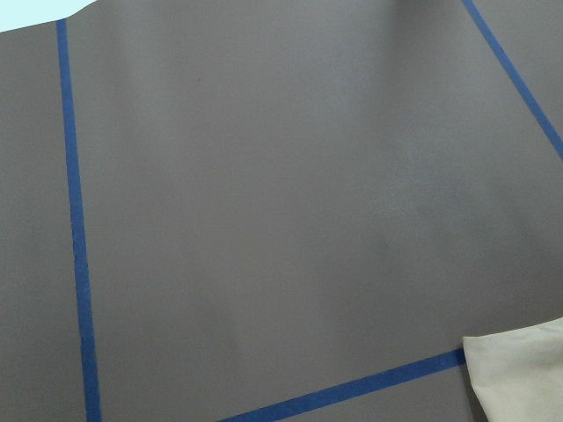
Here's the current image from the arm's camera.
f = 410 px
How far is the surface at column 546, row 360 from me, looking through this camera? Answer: 27.6 cm
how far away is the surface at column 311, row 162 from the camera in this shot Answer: 34.1 cm
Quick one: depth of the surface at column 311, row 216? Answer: 32.2 cm
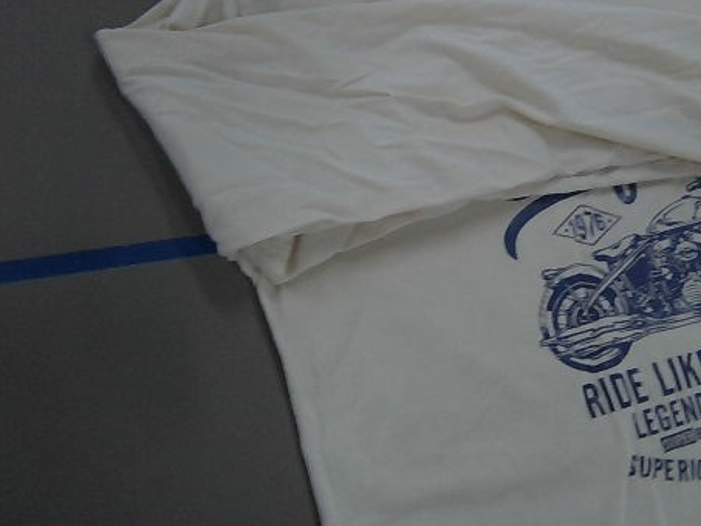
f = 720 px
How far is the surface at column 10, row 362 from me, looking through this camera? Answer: 32.9 cm
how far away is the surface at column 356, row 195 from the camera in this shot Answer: 36.1 cm
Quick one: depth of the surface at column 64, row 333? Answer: 33.4 cm
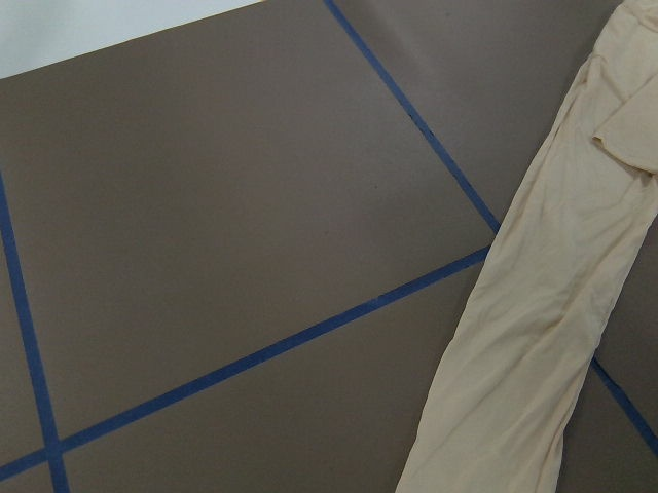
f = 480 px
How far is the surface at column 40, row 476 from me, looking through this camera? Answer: 34.2 cm
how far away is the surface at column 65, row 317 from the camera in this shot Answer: 39.6 cm
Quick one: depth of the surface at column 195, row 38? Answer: 54.7 cm
